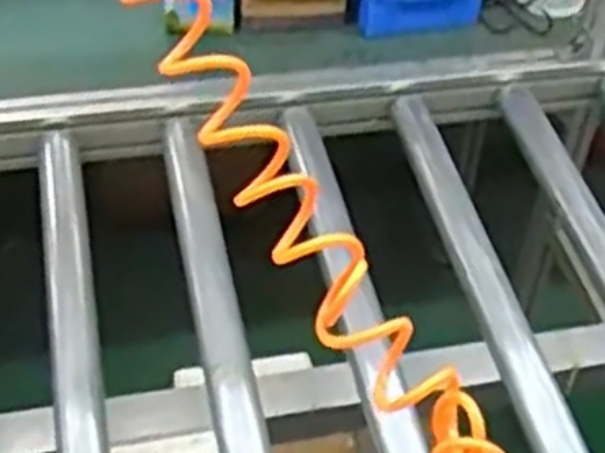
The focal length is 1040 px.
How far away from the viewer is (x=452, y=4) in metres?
1.439

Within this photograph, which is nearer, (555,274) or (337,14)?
(337,14)

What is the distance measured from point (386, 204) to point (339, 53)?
937 mm

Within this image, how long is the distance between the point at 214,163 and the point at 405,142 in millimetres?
261

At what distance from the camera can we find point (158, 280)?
2.156 m

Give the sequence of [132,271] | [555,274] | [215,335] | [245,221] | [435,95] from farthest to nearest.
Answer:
1. [132,271]
2. [555,274]
3. [435,95]
4. [245,221]
5. [215,335]

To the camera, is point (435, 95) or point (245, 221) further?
point (435, 95)

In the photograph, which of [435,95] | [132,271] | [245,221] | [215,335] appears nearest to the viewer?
[215,335]

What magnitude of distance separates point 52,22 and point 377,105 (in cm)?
45.8

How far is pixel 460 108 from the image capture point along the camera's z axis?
1435 mm

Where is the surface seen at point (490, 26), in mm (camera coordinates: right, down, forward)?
(265, -282, 1470)

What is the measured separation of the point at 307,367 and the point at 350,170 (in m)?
1.001

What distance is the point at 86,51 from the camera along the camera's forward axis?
55.43 inches

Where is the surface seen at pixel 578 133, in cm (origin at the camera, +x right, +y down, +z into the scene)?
(39.8, -13.3, 149.5)

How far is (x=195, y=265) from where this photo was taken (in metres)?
1.147

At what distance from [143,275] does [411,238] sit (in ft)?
1.948

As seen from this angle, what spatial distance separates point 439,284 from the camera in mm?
2292

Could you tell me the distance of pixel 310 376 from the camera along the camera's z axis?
1.292 metres

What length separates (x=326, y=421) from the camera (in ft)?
4.183

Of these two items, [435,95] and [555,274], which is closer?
[435,95]

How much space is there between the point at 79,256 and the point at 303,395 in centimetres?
33.5

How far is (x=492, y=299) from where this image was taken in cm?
115.0

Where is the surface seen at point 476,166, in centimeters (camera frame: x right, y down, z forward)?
(33.1, -11.3, 197.1)
